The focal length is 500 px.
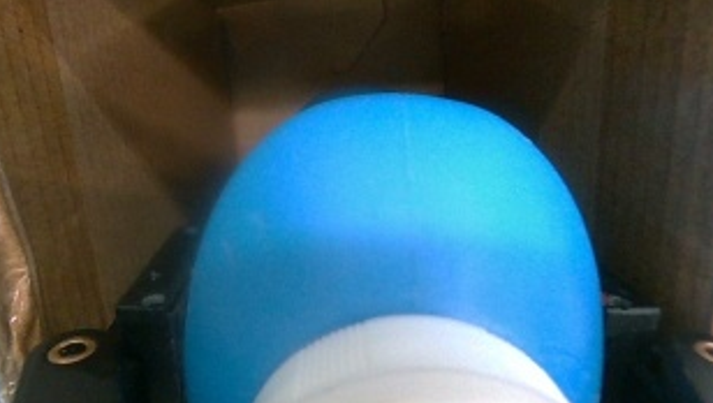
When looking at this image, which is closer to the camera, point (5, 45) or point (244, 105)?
point (5, 45)

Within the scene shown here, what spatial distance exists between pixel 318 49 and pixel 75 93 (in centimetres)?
13.5

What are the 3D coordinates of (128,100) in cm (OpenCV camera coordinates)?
(-5.6, -2.5, 12.0)

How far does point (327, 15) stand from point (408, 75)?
0.043 meters

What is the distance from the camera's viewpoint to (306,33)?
0.711 feet

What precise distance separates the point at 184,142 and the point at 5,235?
0.291 feet

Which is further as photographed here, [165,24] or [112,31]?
[165,24]

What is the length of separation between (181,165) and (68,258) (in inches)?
2.71

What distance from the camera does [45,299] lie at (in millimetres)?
67

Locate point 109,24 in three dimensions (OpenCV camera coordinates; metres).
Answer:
(-0.057, -0.041, 0.113)

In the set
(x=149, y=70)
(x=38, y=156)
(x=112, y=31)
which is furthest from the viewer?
(x=149, y=70)

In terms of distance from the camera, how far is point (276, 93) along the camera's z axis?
22.2 centimetres

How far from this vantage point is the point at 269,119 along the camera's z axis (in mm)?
224

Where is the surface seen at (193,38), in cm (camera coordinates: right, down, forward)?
(-5.7, -5.7, 17.4)

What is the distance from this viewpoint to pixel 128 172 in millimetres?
118

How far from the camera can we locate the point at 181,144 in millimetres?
155

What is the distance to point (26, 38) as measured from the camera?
8.2 centimetres

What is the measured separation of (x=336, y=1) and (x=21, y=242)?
17.0cm

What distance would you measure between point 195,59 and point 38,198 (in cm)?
10.5

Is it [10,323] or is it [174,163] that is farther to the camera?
[174,163]

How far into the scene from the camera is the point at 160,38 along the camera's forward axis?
143 millimetres

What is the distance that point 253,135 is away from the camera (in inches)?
8.86

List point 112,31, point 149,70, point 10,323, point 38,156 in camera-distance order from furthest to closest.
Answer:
point 149,70 > point 112,31 > point 38,156 > point 10,323
